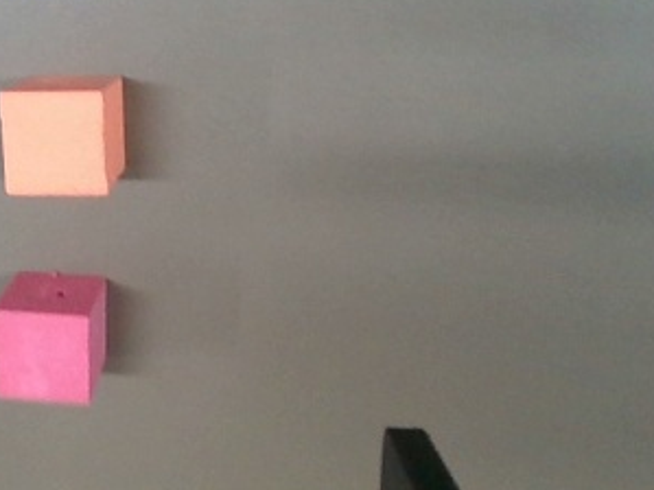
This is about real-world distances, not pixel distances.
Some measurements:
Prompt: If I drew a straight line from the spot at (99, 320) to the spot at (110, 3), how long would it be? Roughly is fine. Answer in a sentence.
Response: distance from the spot at (99, 320) to the spot at (110, 3) is roughly 197 mm

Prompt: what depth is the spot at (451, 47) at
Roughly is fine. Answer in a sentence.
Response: The scene depth at the spot at (451, 47) is 512 mm.

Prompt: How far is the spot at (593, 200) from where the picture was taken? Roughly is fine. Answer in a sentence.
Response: The spot at (593, 200) has a depth from the camera of 552 mm.

